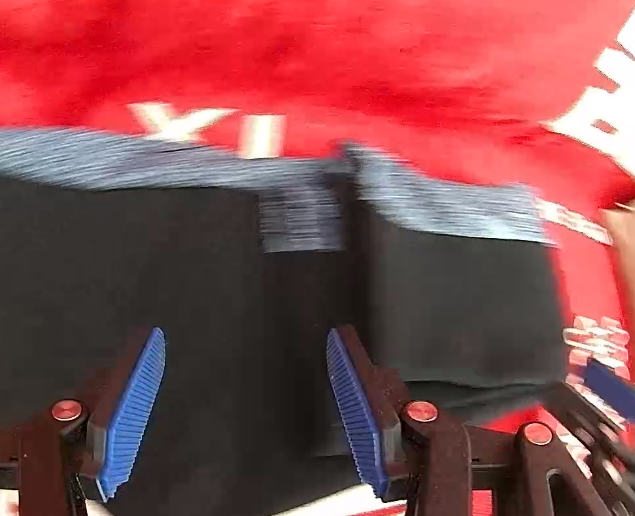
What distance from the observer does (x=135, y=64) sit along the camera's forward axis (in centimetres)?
21.5

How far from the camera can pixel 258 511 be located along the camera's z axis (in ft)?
0.604

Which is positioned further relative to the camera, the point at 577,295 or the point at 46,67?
the point at 577,295

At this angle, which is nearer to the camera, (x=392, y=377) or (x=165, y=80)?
(x=392, y=377)

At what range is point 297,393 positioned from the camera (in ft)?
0.691

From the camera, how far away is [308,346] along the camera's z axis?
22.1 centimetres

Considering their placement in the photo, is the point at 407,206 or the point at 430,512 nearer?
the point at 430,512

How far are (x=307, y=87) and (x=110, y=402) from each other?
0.241 m

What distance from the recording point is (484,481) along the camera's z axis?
75 millimetres

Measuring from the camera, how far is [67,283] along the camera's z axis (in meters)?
0.176

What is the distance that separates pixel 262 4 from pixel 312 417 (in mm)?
227

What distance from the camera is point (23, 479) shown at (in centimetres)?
5.0

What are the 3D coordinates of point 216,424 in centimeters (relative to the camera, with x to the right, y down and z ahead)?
(-4.8, 8.6, 18.9)

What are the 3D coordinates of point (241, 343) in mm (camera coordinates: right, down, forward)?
(-39, 45, 207)

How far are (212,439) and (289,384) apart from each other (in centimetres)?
5.0

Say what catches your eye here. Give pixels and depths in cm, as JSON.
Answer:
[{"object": "black pants", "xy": [44, 293], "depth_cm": 16.9}]

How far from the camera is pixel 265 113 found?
0.267 meters

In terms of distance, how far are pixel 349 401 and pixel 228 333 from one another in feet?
0.393
